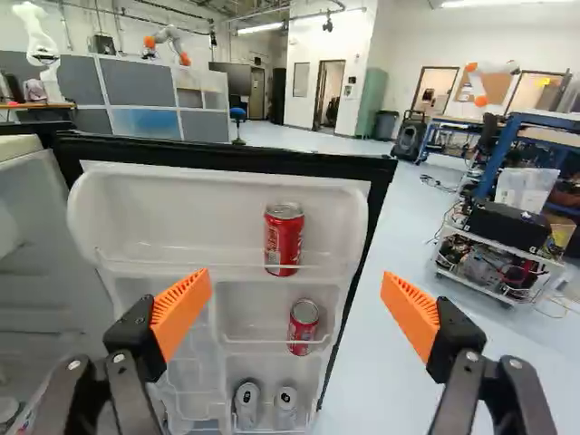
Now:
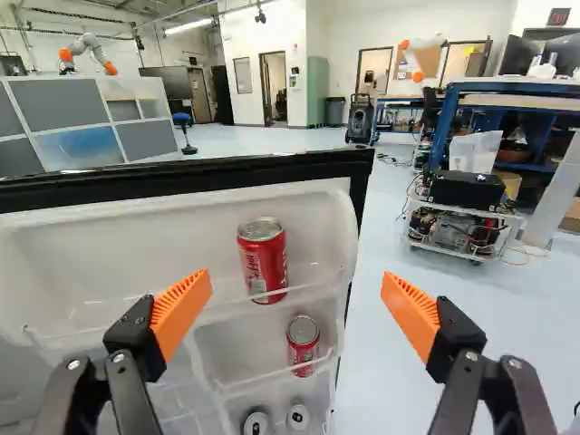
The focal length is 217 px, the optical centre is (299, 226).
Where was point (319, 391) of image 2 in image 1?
[309, 379]
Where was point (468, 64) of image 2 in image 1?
[540, 96]
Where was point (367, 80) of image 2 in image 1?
[425, 97]
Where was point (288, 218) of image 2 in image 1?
[310, 208]
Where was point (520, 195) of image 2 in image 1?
[571, 243]
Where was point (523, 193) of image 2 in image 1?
[574, 242]
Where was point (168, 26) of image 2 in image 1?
[241, 26]
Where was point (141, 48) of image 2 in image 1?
[214, 44]
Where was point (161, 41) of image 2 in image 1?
[233, 39]
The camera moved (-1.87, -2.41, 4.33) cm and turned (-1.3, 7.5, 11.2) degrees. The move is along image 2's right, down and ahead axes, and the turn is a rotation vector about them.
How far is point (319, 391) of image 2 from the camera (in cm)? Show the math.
Same point in image 1: (309, 379)
Lens distortion: small
With the camera's turn undone = (309, 379) rotated by (1.3, -7.5, -11.2) degrees = (309, 369)
Parallax in y = 369 - 391 = -22 px
Pixels from centre = 369 - 226 = 143 px
Depth = (focal length × move down - pixels from centre × move ahead) / parallax = (217 × (-2.41) - 143 × 4.33) / (-22) = (-522.97 - 619.19) / (-22) = -1142.16 / (-22) = 51.9 cm
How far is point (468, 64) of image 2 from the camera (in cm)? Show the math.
Same point in image 1: (540, 96)
Lens distortion: too large to triangulate
Depth by eye ≈ 549.7 cm
